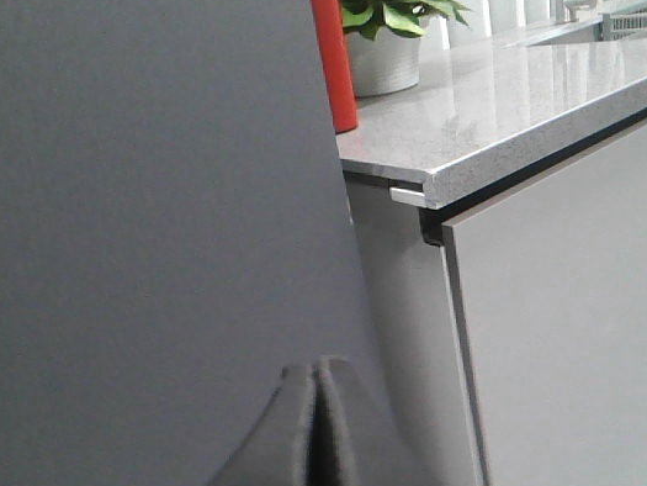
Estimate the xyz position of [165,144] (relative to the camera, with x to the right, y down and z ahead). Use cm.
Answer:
(-11.9, -7.4, 45.4)

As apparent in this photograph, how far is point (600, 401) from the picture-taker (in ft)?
3.429

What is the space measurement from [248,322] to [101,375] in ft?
0.470

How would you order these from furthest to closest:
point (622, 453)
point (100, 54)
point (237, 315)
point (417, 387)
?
point (622, 453) → point (417, 387) → point (237, 315) → point (100, 54)

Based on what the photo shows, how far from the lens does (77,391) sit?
1.458ft

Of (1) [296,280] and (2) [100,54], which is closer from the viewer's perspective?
(2) [100,54]

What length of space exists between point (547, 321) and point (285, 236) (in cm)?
47.5

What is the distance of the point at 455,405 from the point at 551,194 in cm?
30.6

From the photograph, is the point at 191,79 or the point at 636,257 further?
the point at 636,257

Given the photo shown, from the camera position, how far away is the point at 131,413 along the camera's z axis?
1.587ft

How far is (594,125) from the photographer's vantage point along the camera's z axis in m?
0.869

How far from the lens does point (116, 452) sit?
479 mm

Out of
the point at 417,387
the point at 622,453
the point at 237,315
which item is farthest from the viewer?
the point at 622,453

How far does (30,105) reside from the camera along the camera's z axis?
37.4 centimetres

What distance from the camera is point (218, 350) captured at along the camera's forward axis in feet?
1.768

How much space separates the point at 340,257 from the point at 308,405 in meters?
0.530

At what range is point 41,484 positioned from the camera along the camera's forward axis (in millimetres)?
435

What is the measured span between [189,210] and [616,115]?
27.36 inches

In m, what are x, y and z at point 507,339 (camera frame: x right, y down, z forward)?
(0.242, 0.127, 0.812)

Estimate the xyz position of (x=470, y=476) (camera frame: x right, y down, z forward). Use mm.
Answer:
(200, 319, 847)

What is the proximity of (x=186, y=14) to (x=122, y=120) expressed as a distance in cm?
9.2

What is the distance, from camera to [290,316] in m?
0.595

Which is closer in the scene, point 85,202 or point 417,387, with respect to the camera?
point 85,202
